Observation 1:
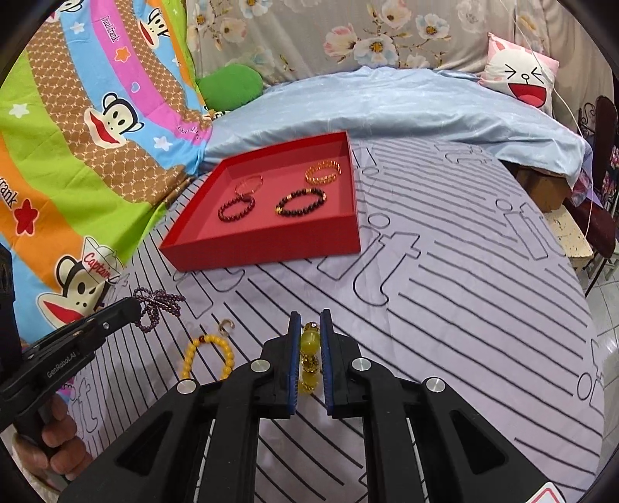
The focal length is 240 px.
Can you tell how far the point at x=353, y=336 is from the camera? 184mm.
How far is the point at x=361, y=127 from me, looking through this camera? 464mm.
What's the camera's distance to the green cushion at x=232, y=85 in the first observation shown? 890mm.
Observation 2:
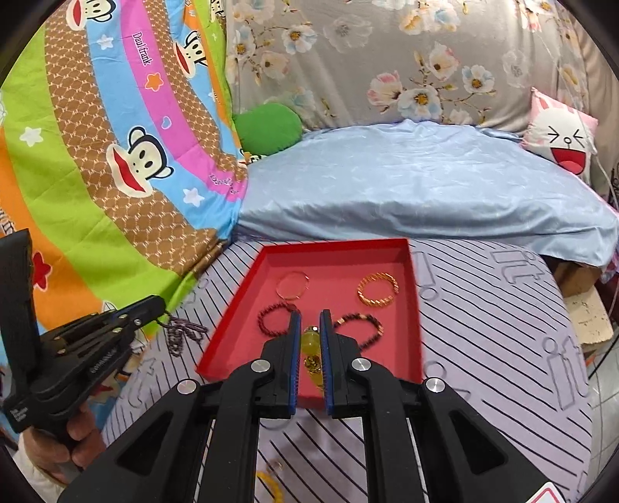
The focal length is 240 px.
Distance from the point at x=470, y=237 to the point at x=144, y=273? 688mm.
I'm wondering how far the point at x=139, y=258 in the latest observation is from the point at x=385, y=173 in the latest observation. 621mm.
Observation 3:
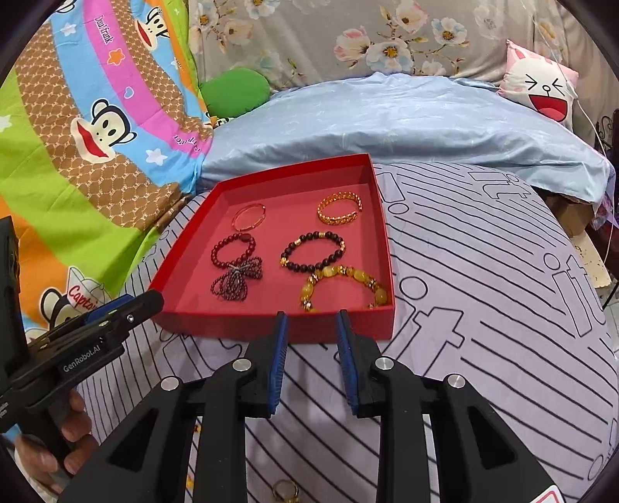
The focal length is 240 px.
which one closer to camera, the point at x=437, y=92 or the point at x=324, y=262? The point at x=324, y=262.
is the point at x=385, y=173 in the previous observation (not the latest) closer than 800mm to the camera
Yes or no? Yes.
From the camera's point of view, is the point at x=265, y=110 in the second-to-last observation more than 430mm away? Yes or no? Yes.
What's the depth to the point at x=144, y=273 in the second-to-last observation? 410mm.
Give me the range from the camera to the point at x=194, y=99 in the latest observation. 674mm.
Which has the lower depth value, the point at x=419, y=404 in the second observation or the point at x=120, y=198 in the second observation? The point at x=419, y=404 in the second observation.
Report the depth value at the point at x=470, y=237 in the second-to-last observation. 427mm.
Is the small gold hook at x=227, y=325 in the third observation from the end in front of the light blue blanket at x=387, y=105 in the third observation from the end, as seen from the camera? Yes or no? Yes.
